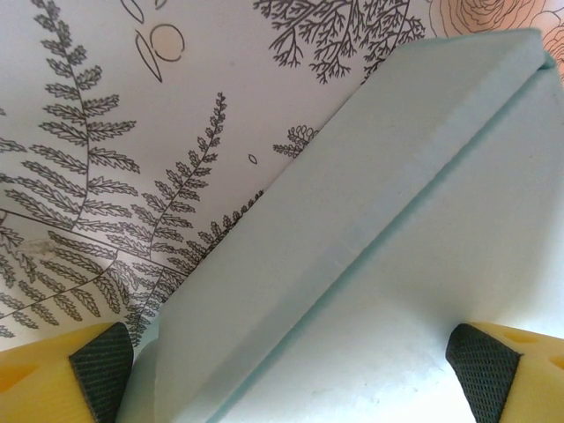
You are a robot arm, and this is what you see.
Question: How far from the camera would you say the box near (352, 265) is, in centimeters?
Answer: 6.6 cm.

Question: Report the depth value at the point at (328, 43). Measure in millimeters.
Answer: 86 mm.

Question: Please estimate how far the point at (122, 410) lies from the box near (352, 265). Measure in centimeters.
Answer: 7.1 cm.

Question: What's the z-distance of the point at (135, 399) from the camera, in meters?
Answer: 0.087 m.

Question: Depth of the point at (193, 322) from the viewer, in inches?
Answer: 3.2 in.

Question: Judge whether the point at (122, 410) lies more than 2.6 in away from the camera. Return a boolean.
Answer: True

